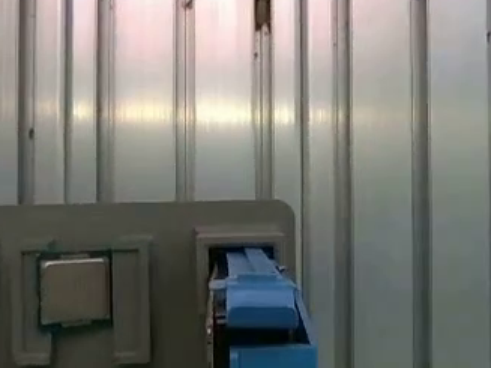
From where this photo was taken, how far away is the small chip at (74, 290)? Looks like 28.1 cm.
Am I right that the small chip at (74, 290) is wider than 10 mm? Yes.
